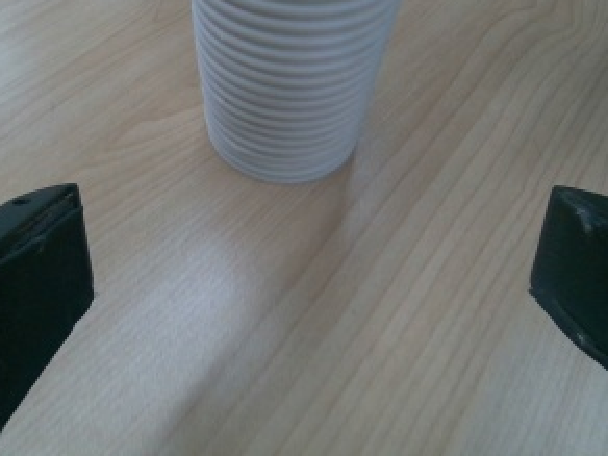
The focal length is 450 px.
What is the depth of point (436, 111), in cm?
22.8
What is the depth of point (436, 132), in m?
0.220
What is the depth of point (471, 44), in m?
0.257
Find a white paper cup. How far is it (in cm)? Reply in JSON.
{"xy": [294, 13], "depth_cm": 12.7}
